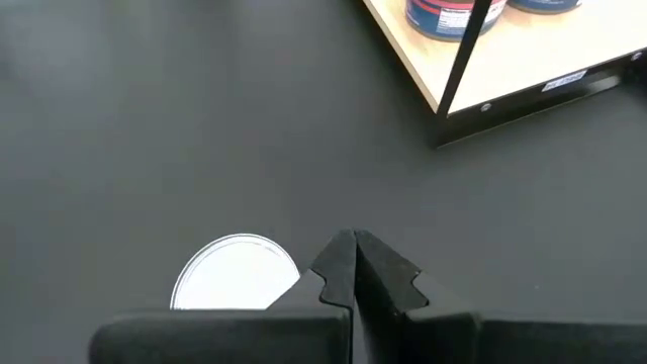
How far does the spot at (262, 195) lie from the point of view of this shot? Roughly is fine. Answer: approximately 273 millimeters
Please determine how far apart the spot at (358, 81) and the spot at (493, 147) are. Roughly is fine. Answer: approximately 136 millimeters
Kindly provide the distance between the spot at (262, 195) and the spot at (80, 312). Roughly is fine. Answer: approximately 161 millimeters
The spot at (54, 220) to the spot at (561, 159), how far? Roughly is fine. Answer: approximately 429 millimeters
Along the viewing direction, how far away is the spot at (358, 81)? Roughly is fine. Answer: approximately 318 millimeters
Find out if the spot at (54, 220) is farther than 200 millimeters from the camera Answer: yes
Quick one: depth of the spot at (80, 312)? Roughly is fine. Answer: approximately 244 millimeters
